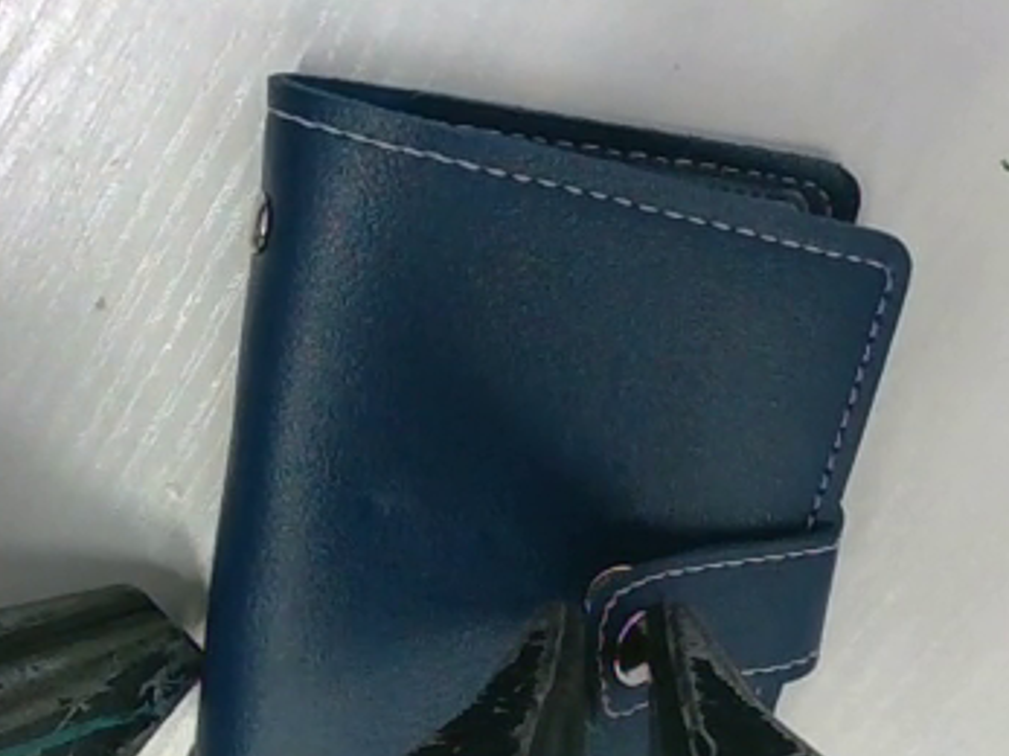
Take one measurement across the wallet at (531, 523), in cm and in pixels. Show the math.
Physical size: about 7.7 cm
Opposite edges: (228, 474), (834, 573)
Apparent size = sqrt((834 - 228)^2 + (573 - 474)^2) = 614 px
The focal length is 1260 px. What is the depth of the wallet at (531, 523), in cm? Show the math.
Distance = focal length * physical size / apparent size = 1260 * 7.7 / 614 = 15.8 cm
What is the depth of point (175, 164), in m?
0.145
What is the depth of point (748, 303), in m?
0.151
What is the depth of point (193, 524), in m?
0.161
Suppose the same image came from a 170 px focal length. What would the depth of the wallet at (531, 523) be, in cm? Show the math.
Distance = focal length * physical size / apparent size = 170 * 7.7 / 614 = 2.1 cm
